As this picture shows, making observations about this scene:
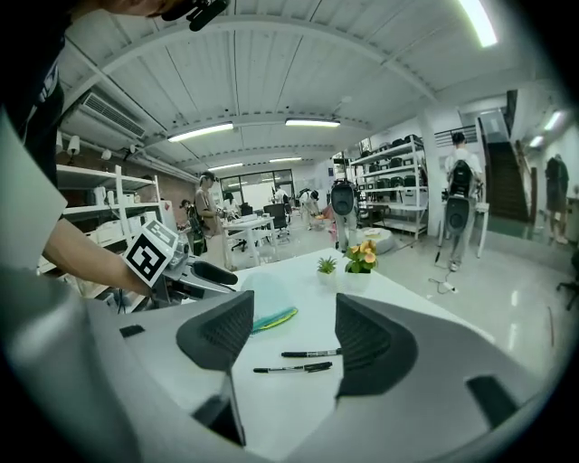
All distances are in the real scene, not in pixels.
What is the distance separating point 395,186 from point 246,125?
331.5 centimetres

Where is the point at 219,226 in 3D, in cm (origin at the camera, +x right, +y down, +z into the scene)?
(-103.9, -4.8, 185.0)

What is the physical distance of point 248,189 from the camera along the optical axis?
4.476 meters

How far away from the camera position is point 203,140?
8.958 feet

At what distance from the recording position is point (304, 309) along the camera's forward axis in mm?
336

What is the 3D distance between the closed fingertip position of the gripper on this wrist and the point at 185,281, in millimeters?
180

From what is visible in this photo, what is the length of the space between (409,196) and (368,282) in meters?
2.882

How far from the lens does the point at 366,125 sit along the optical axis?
2805mm

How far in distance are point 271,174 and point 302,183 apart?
1.118 meters

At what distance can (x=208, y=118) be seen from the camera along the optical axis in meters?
1.963

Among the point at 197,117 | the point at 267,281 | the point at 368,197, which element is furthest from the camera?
the point at 368,197

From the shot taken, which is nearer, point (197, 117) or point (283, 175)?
point (197, 117)

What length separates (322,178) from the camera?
188.73 inches

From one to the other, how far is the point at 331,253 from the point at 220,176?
4877 millimetres

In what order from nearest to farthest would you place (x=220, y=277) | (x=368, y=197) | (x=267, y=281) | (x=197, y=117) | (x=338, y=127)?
(x=220, y=277) < (x=267, y=281) < (x=197, y=117) < (x=338, y=127) < (x=368, y=197)

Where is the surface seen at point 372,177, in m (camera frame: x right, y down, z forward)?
(2.255, -1.459, 3.392)

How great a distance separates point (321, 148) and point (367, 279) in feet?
16.583

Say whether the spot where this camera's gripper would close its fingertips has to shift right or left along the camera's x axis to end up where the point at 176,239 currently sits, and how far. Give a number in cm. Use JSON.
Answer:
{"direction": "left", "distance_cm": 20.7}

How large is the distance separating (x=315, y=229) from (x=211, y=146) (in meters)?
3.827

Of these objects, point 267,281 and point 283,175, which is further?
point 283,175

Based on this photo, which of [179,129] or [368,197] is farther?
[368,197]

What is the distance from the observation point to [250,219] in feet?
7.182

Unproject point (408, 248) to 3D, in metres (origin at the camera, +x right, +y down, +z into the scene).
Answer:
(1.974, 0.311, 1.904)

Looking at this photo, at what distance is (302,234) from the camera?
3733 millimetres

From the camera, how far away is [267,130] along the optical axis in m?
2.982

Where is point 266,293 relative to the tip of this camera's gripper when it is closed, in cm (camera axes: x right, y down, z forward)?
(-6.4, 12.8, 26.0)

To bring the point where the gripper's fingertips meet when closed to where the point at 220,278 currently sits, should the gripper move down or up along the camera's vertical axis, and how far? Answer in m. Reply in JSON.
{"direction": "down", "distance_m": 0.049}
